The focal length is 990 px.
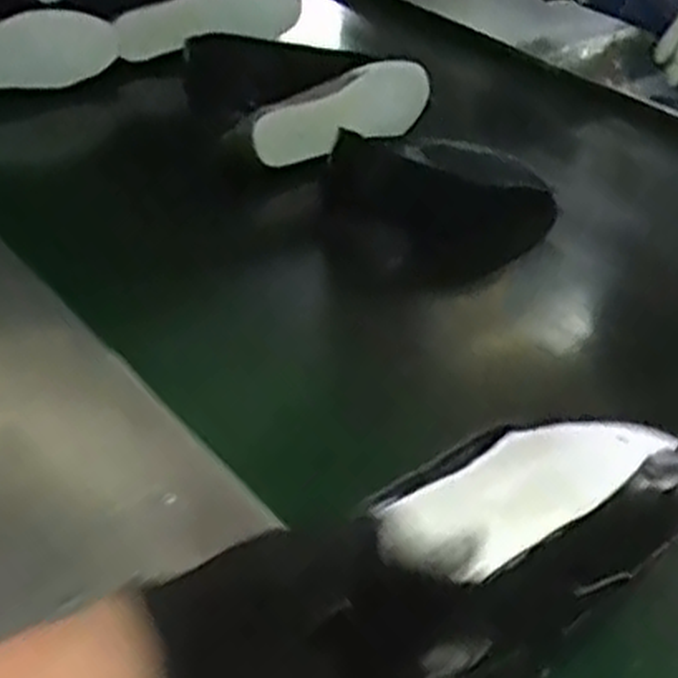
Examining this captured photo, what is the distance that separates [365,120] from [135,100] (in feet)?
1.04

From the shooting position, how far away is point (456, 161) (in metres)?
1.09

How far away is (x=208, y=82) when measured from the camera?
119.9 cm

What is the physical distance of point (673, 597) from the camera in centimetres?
60.8

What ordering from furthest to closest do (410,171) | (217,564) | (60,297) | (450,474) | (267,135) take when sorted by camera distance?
(60,297) → (267,135) → (410,171) → (450,474) → (217,564)

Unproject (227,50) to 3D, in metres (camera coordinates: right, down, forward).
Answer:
(-0.130, -0.337, 1.150)

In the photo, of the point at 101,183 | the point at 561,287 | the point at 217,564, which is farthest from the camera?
the point at 561,287

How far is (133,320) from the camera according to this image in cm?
144.3

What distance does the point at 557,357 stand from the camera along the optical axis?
2149 mm

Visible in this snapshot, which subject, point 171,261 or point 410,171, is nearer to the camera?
point 410,171

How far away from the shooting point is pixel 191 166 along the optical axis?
4.064ft

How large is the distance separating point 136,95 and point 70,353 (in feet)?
1.36

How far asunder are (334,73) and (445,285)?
29.9 centimetres

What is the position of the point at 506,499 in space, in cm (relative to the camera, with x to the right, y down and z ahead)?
(8.1, 7.8, 47.7)

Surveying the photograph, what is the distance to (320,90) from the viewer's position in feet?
3.71

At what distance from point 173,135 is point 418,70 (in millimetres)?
346

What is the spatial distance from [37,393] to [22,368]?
0.164ft

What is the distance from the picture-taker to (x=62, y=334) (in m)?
1.46

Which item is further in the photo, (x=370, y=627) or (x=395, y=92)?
(x=395, y=92)

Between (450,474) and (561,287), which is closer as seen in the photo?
(450,474)

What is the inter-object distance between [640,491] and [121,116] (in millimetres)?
951

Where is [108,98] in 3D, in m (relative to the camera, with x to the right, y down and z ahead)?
(-0.291, -0.303, 1.245)

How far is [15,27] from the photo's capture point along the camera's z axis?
115.6 cm
